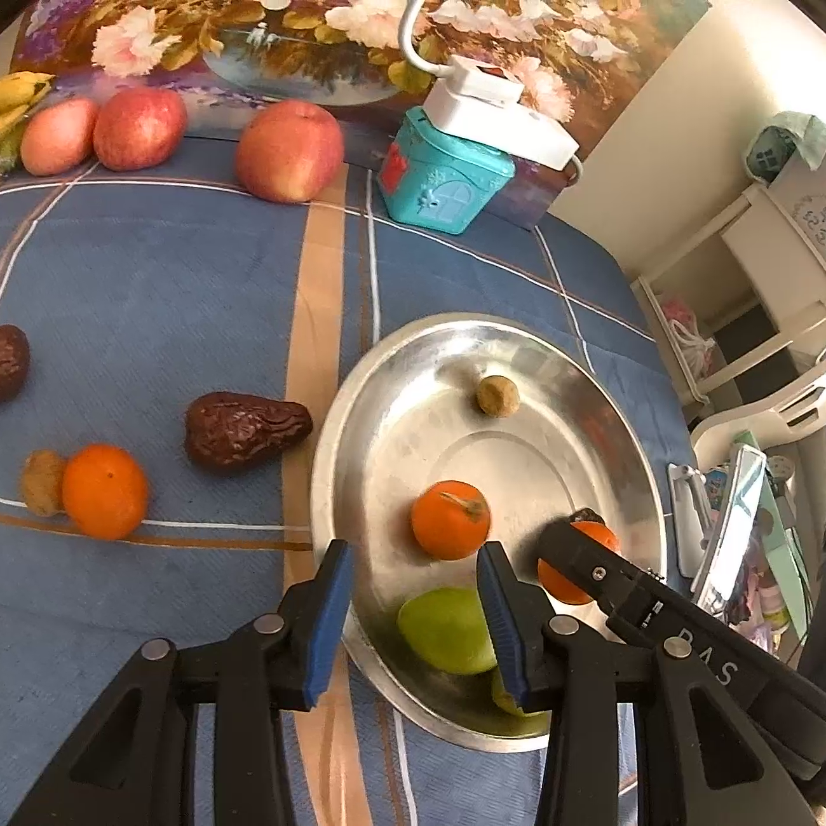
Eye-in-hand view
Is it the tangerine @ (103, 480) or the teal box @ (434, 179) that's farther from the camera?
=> the teal box
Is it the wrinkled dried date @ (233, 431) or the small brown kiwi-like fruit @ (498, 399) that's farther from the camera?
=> the small brown kiwi-like fruit
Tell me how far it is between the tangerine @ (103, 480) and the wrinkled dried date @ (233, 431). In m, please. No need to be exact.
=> ~0.05 m
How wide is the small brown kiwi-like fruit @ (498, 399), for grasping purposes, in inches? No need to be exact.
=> ~1 in
